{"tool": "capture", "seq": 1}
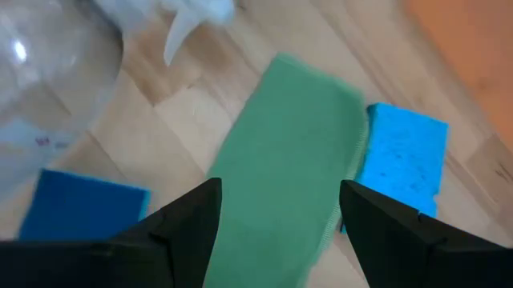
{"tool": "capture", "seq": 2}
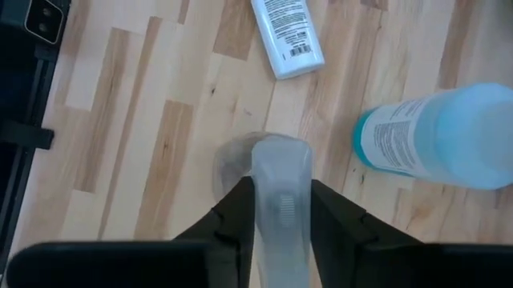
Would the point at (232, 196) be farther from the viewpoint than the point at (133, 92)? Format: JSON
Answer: {"result": false}
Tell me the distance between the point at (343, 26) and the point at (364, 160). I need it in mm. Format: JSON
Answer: {"result_mm": 184}
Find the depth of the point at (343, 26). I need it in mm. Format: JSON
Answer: {"result_mm": 353}
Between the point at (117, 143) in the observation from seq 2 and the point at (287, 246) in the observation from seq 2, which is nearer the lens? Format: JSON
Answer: {"result": "point at (287, 246) in the observation from seq 2"}
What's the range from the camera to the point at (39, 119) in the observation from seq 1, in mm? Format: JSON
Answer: {"result_mm": 174}
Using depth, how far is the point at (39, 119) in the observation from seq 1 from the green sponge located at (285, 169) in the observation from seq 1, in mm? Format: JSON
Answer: {"result_mm": 173}
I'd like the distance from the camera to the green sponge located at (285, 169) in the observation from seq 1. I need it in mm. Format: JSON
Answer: {"result_mm": 197}
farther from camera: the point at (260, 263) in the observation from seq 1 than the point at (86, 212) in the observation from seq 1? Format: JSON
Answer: {"result": true}
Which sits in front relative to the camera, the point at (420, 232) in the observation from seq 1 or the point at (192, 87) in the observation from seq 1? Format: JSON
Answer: {"result": "point at (420, 232) in the observation from seq 1"}
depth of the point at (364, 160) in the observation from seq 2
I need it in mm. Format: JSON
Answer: {"result_mm": 338}
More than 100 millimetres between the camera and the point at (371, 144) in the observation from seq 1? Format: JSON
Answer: {"result": true}
